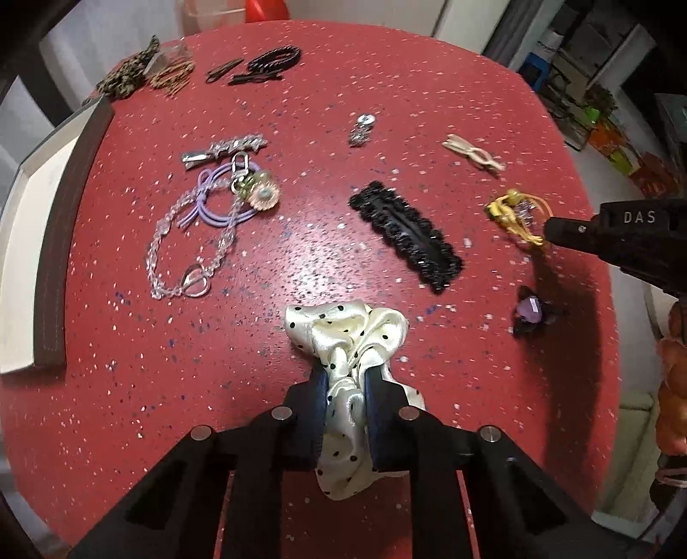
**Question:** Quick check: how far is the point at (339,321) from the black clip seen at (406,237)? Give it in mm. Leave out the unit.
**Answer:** 68

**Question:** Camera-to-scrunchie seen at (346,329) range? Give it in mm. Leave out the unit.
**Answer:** 120

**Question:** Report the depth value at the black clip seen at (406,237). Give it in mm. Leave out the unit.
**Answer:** 154

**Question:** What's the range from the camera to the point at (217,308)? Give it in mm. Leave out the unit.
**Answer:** 140

